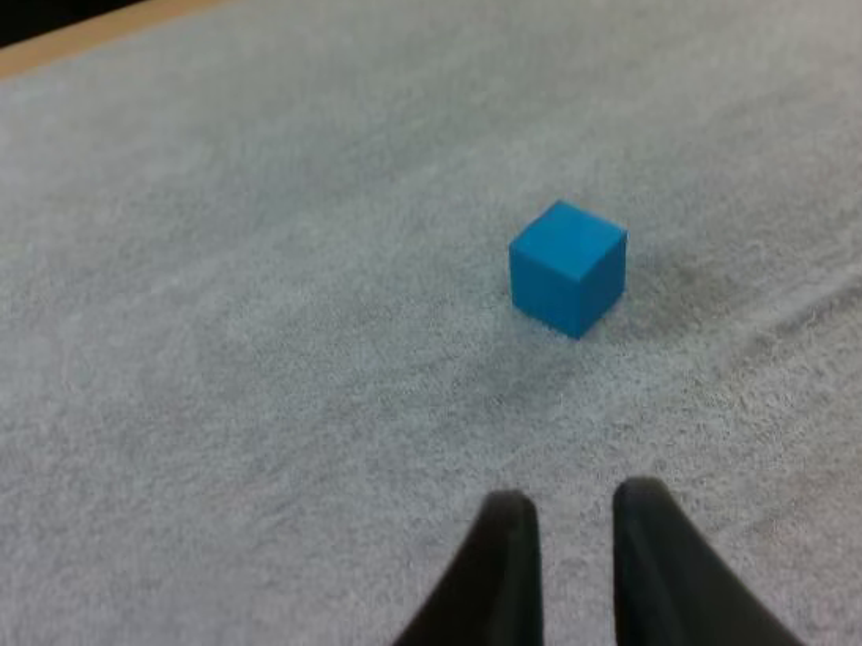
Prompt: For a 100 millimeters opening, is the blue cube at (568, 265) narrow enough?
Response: Yes.

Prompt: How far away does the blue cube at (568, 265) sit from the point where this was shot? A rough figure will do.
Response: 382 millimeters.

